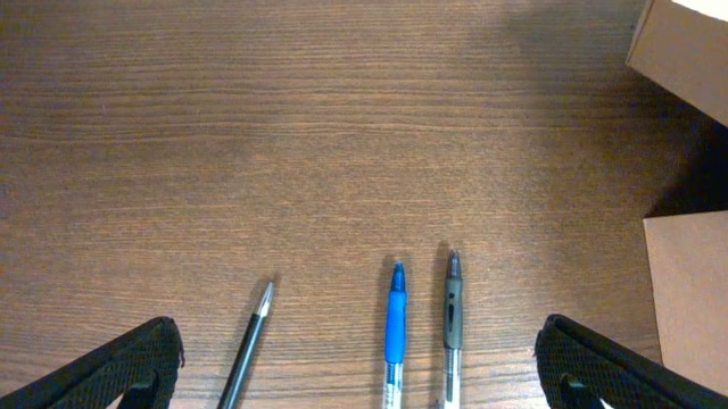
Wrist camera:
[INFO] the spot at pixel <561, 71> camera range: 9.5 inches
[INFO] Euclidean the spot at pixel <377, 380>–the spot at pixel <626, 191>: 7.7 inches
[INFO] the spot at pixel <561, 71> distance from the spot at pixel <146, 116>: 10.9 inches
[INFO] sensor-to-spot at pixel <622, 353> distance: 2.8 inches
[INFO] depth reading for the spot at pixel <377, 380>: 8.7 inches
[INFO] the spot at pixel <361, 298> depth: 8.9 inches
[INFO] the spot at pixel <622, 353> / the spot at pixel <55, 63> distance: 13.4 inches
[INFO] viewer distance to the spot at pixel <55, 63>: 9.8 inches
